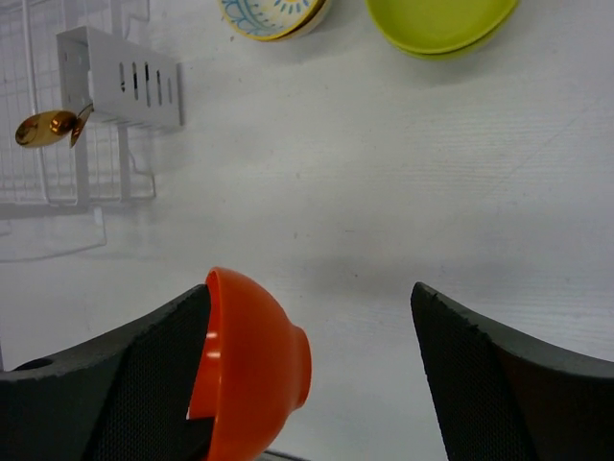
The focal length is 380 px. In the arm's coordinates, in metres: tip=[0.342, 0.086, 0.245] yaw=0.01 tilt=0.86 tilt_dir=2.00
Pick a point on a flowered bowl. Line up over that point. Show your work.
Flowered bowl: at (261, 19)
Going straight down, the gripper lands at: (418, 231)
Offset right in the picture ≈ -0.149 m
Offset up in the picture ≈ 0.205 m
Picture right, in the arm's axes = (cos(yaw), sin(yaw)) = (cos(0.01), sin(0.01)) = (1.000, 0.010)
Picture up, in the arm's axes = (-sin(yaw), cos(yaw)) = (-0.010, 1.000)
Move = offset right × picture right + offset up × picture up = -0.149 × (1.000, 0.010) + 0.205 × (-0.010, 1.000) = (-0.151, 0.204) m
Goal = tip + move = (0.342, 0.086) + (-0.151, 0.204) = (0.191, 0.290) m
Length of the move = √((-0.151)² + 0.204²) = 0.254 m
Lined up to begin with (within 0.02 m)? 0.254 ≥ 0.02, so no
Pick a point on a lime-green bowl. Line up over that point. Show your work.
Lime-green bowl: at (418, 26)
Going straight down, the gripper lands at: (418, 231)
Offset right in the picture ≈ 0.002 m
Offset up in the picture ≈ 0.174 m
Picture right, in the arm's axes = (cos(yaw), sin(yaw)) = (cos(0.01), sin(0.01)) = (1.000, 0.010)
Picture up, in the arm's axes = (-sin(yaw), cos(yaw)) = (-0.010, 1.000)
Move = offset right × picture right + offset up × picture up = 0.002 × (1.000, 0.010) + 0.174 × (-0.010, 1.000) = (0.000, 0.174) m
Goal = tip + move = (0.342, 0.086) + (0.000, 0.174) = (0.342, 0.260) m
Length of the move = √(0.000² + 0.174²) = 0.174 m
Lined up to begin with (within 0.02 m)? 0.174 ≥ 0.02, so no
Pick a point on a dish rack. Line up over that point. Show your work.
Dish rack: at (71, 55)
Going straight down, the gripper lands at: (418, 231)
Offset right in the picture ≈ -0.327 m
Offset up in the picture ≈ 0.175 m
Picture right, in the arm's axes = (cos(yaw), sin(yaw)) = (cos(0.01), sin(0.01)) = (1.000, 0.010)
Picture up, in the arm's axes = (-sin(yaw), cos(yaw)) = (-0.010, 1.000)
Move = offset right × picture right + offset up × picture up = -0.327 × (1.000, 0.010) + 0.175 × (-0.010, 1.000) = (-0.329, 0.172) m
Goal = tip + move = (0.342, 0.086) + (-0.329, 0.172) = (0.013, 0.258) m
Length of the move = √((-0.329)² + 0.172²) = 0.371 m
Lined up to begin with (within 0.02 m)? 0.371 ≥ 0.02, so no
